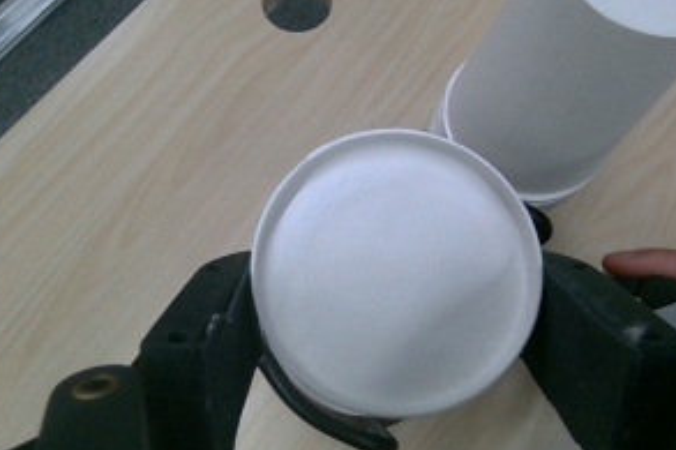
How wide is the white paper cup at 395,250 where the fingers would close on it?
roughly 5.2 cm
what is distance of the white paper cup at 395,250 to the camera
Close to 9.1 cm.
